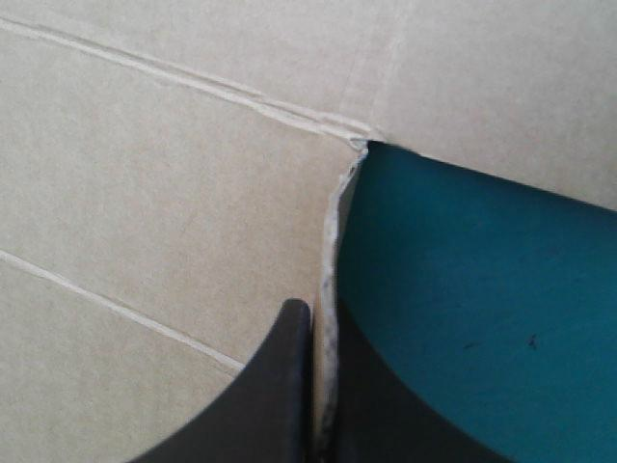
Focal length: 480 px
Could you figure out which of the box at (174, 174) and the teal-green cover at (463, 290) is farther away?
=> The box is the farther one.
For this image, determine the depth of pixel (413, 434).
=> 2.6 inches or so.
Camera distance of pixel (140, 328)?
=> Its depth is about 8.4 inches.
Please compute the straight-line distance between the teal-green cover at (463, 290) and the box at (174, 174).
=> I'd say 4.4 inches.
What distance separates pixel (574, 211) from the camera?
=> 5.4 inches, roughly.
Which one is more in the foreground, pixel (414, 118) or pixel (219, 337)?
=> Pixel (414, 118), by the look of it.
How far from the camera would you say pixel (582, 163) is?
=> Approximately 5.2 inches.
